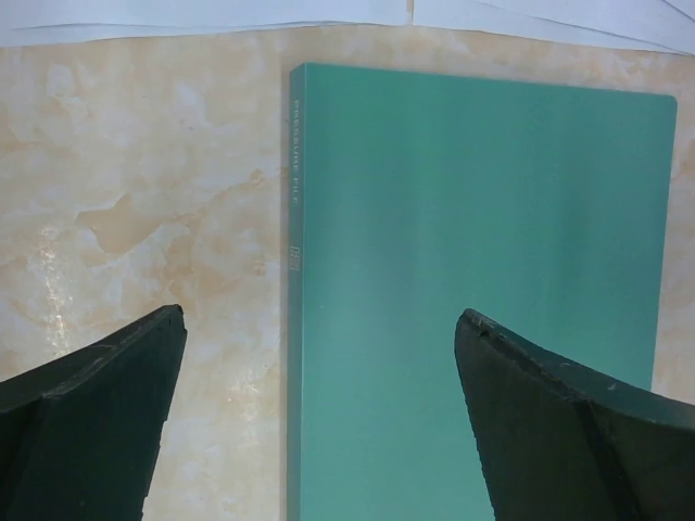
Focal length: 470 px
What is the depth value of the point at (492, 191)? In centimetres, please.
28.3
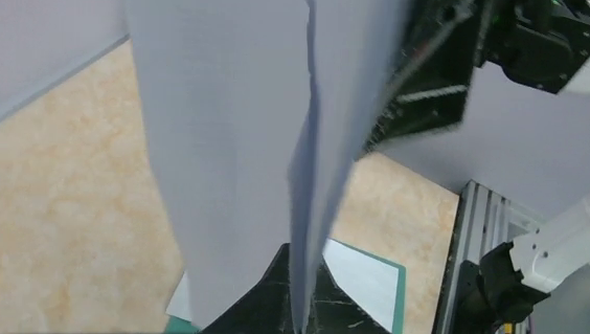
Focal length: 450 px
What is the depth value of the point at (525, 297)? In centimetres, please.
57.6
